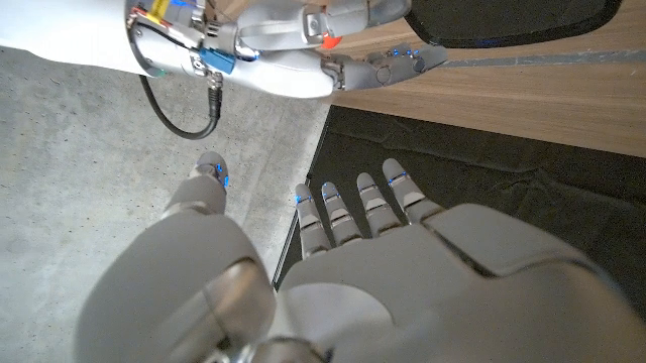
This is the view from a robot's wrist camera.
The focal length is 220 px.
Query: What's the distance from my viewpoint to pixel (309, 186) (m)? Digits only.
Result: 1.081
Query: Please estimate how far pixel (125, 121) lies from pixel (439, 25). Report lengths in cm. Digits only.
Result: 93.7
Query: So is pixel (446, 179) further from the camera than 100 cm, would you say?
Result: No.
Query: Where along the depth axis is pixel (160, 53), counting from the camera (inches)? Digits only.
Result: 7.7
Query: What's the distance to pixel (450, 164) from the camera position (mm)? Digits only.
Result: 586
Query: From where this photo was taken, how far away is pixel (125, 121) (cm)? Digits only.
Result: 76.2
